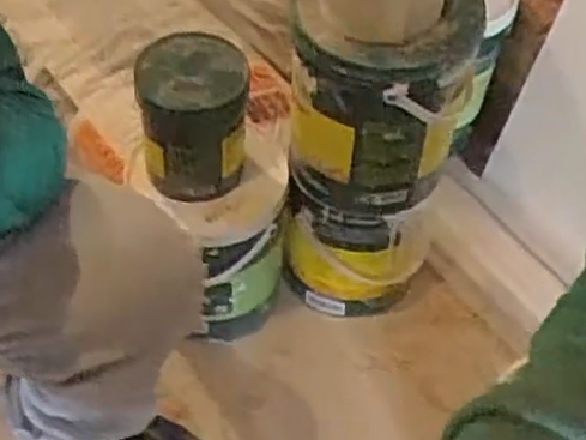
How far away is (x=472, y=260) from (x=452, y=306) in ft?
0.20

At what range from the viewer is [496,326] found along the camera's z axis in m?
1.12

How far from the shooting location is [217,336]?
3.496ft

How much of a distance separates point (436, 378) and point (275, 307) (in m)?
0.21

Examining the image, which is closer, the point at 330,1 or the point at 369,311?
the point at 330,1

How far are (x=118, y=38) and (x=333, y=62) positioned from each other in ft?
1.70

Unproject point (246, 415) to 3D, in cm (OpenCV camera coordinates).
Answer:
(-5.4, 22.4, 102.8)

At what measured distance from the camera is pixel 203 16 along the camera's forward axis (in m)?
1.34

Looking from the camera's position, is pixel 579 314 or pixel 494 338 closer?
pixel 579 314

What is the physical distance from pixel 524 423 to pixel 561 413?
13 millimetres

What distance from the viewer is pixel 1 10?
1.30 meters

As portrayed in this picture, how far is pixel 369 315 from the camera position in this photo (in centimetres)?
111.3

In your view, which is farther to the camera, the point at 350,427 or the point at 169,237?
the point at 350,427

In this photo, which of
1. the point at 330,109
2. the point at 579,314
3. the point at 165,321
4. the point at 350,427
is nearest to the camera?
the point at 579,314

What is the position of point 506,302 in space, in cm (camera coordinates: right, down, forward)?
(26.3, 10.2, 113.4)

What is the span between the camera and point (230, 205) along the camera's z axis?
93.9 centimetres

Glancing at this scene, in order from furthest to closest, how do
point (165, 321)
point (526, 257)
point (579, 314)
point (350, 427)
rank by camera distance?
point (526, 257), point (350, 427), point (165, 321), point (579, 314)

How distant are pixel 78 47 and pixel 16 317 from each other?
71.5 centimetres

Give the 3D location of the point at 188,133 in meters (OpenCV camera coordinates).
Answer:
(-0.102, -0.084, 0.878)

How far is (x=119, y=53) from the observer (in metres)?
1.24

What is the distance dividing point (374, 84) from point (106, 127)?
0.50 metres

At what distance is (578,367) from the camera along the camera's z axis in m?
0.30

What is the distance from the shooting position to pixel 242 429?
1.02 meters
